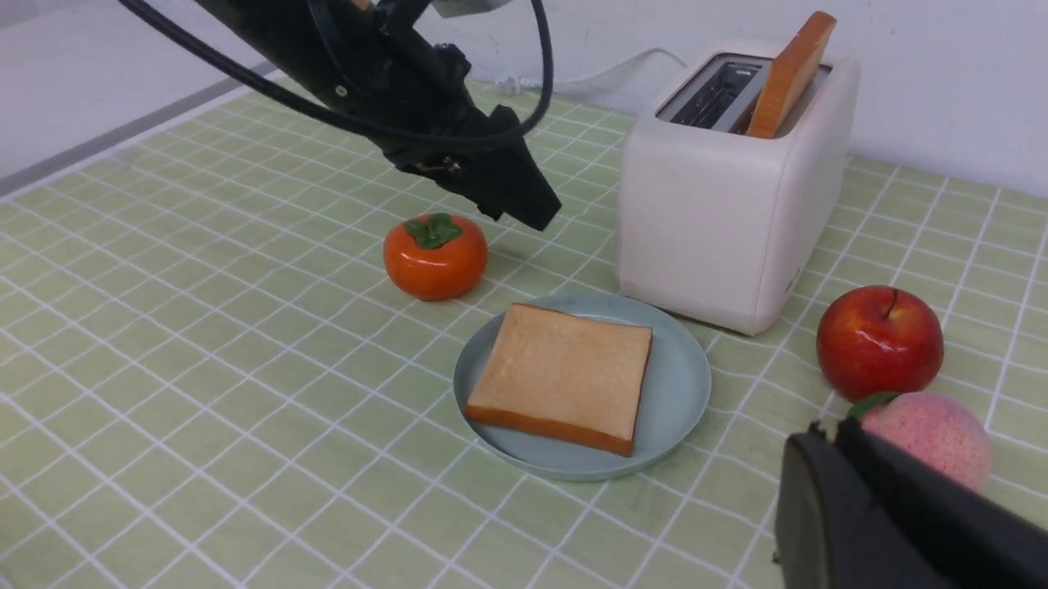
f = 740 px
**camera to the orange persimmon seen at (x=435, y=248) distance pls
Report lengths in m.**
approx. 0.627 meters

**Checking: how far is the plate seen at (x=675, y=393) from my camera right now in m?**
approx. 0.545 meters

**How wide do my fingers need to spread to hold the orange persimmon seen at (x=435, y=248) in m?**
approx. 0.088 meters

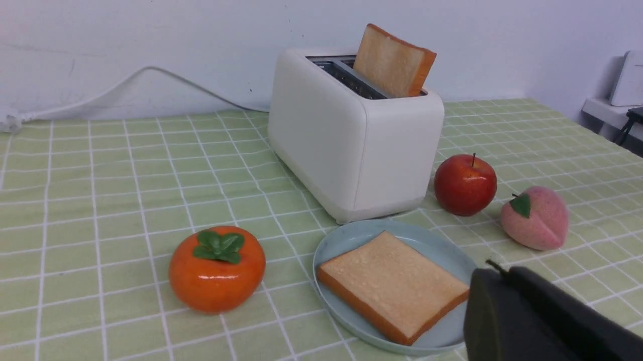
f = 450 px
**camera to the orange persimmon seen at (x=217, y=262) distance pls
Report lengths in m.**
approx. 0.401 meters

**Checking: how far is the plate seen at (x=443, y=339) from my camera right now in m?**
approx. 0.433 meters

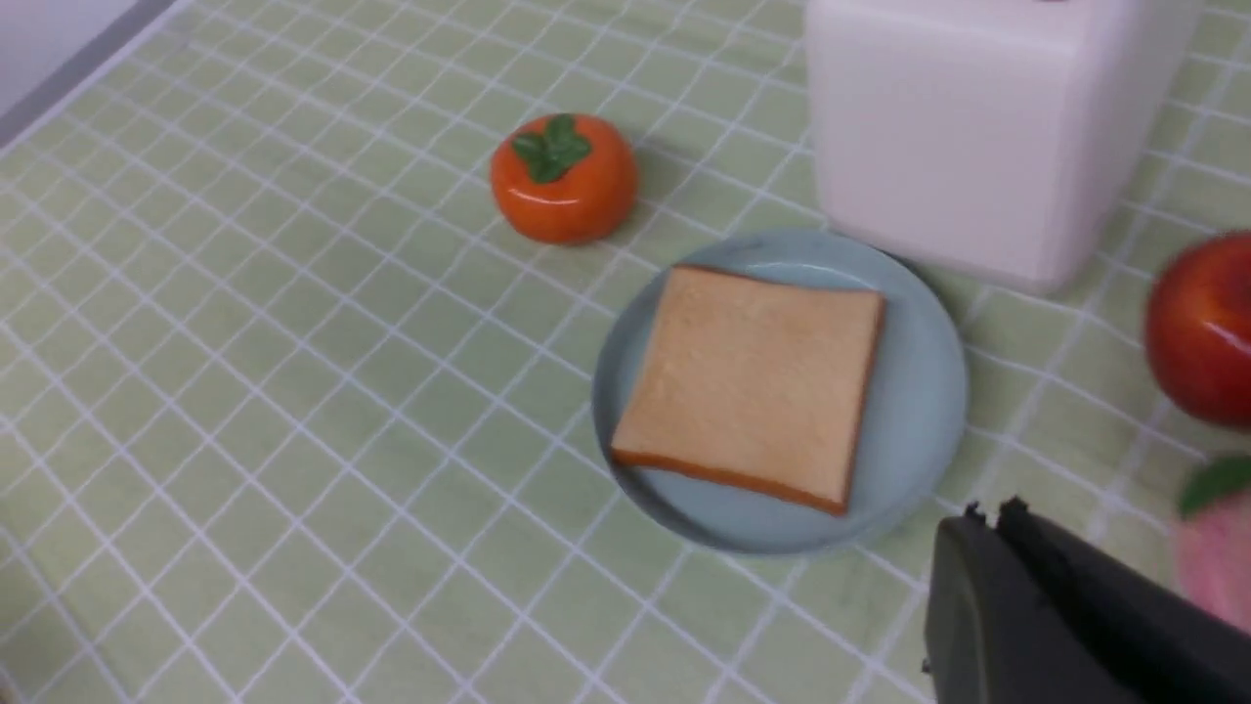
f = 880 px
**camera to the orange persimmon seen at (x=562, y=162) distance pls
Report lengths in m.**
approx. 0.526 meters

**Checking: how far is the plate seen at (x=731, y=519) from my camera right now in m?**
approx. 0.436 meters

